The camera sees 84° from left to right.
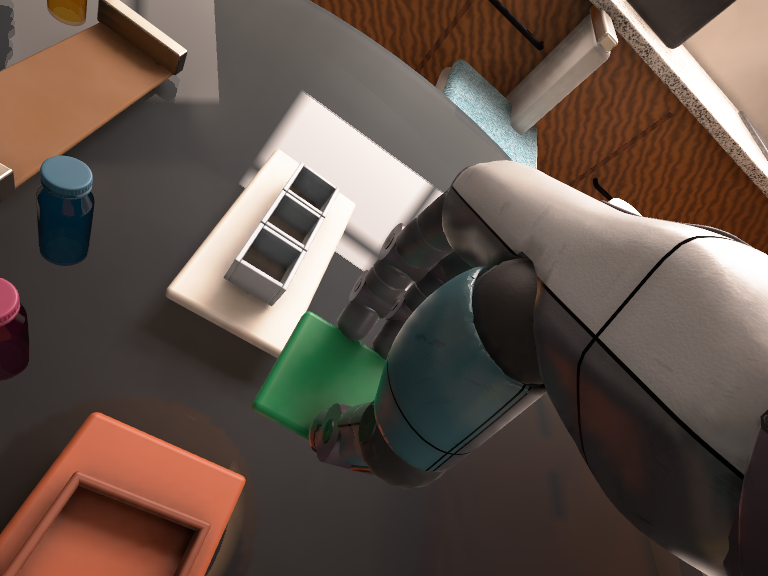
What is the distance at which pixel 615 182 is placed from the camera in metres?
1.766

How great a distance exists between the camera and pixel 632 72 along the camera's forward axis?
1462 millimetres

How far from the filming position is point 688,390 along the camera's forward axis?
6.1 cm

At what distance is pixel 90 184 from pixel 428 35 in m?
1.582

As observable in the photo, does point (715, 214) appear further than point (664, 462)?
Yes

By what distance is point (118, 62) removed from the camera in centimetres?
37.7

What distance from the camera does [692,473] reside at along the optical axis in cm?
6.0

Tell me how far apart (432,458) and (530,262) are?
0.059 meters

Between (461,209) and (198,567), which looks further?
(198,567)

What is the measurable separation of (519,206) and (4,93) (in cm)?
38.9

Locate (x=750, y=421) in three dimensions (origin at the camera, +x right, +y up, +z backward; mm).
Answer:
(49, -18, -57)

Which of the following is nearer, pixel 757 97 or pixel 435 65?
pixel 435 65

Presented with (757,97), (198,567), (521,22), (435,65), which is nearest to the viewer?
(198,567)

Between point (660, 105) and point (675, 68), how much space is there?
0.144 metres

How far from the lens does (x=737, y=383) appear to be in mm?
58

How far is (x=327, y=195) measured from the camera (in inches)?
16.34

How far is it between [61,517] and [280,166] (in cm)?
32.0

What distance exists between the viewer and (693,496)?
0.061m

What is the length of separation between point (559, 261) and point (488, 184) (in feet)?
0.156

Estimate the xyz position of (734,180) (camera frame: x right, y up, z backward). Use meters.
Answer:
(1.355, 0.416, -1.643)

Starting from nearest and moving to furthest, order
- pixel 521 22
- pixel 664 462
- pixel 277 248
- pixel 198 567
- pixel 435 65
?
pixel 664 462, pixel 198 567, pixel 277 248, pixel 521 22, pixel 435 65

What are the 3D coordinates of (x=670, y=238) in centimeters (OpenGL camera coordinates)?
(5.1, 0.9, -7.5)

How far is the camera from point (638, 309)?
0.237 feet
